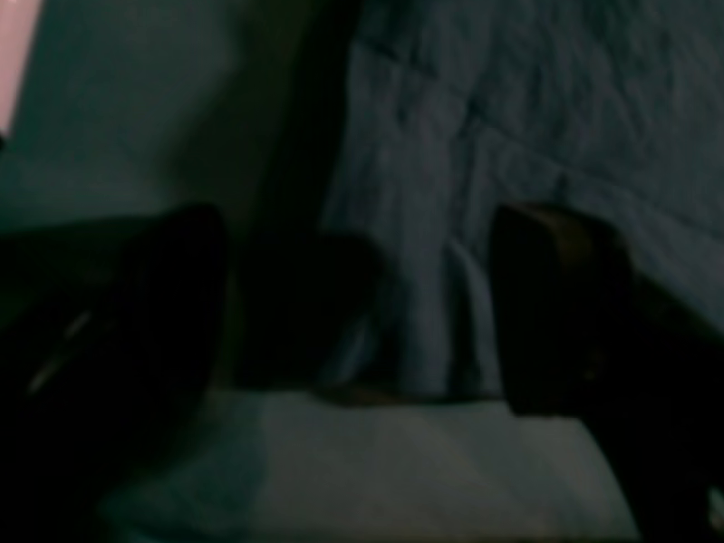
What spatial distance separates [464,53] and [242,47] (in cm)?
6.7

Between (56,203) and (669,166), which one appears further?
(669,166)

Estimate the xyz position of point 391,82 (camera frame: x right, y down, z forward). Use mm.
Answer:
(8, -52, 139)

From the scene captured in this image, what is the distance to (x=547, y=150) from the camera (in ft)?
0.526

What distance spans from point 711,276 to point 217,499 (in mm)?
197

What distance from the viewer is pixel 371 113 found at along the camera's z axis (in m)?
0.135

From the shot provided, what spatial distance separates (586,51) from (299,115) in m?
0.112

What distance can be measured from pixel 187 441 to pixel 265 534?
2.9cm

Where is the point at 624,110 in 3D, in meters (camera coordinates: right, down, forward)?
(0.096, -0.059, 0.178)

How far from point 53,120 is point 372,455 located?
4.17 inches

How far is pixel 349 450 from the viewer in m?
0.124

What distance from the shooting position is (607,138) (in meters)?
0.173

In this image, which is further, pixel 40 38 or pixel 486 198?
pixel 486 198

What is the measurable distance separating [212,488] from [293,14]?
11.7 cm

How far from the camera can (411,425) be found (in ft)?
0.433

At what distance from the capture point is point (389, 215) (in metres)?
0.133

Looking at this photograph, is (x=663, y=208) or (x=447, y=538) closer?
(x=447, y=538)

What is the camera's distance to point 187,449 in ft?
0.357

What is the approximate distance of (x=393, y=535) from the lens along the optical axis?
127 mm

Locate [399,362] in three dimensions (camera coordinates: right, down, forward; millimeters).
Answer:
(10, 24, 131)

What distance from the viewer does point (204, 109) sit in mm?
117
